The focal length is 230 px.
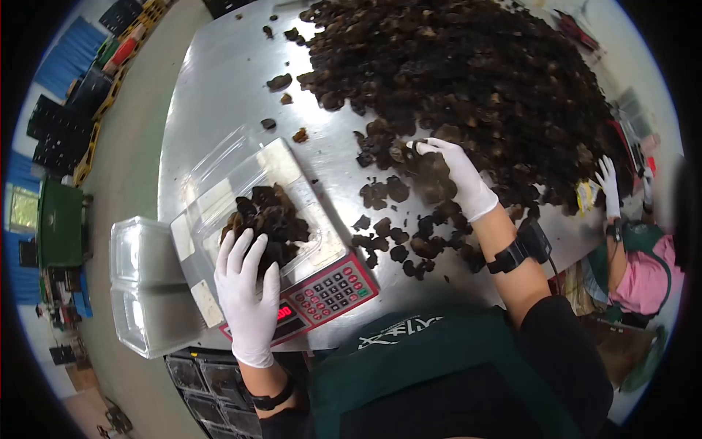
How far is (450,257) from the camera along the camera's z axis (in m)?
0.40

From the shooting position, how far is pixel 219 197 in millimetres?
338

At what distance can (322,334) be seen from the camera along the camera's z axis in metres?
0.40

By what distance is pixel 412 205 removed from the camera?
0.42 metres

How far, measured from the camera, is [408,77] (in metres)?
0.41

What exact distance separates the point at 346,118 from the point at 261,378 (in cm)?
51.0

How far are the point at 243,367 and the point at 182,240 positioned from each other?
253 millimetres

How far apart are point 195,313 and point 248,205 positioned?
29.7cm

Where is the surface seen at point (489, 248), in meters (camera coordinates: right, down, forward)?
(0.219, 0.052, 0.296)

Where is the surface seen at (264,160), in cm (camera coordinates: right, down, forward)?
(-13.2, -8.6, 33.5)

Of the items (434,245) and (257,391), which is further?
(434,245)

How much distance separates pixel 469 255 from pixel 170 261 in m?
0.58

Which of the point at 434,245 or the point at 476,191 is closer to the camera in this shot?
the point at 476,191

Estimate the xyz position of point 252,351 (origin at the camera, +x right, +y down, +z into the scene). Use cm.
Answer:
(-12.0, 17.3, 22.8)

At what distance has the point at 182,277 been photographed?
33.2cm

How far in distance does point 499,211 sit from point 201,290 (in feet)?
1.67

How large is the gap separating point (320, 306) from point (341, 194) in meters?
0.21

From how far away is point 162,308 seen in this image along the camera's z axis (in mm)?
278

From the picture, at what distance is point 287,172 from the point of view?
33.4 centimetres

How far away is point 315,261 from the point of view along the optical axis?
312mm

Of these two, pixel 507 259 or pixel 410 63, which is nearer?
pixel 507 259
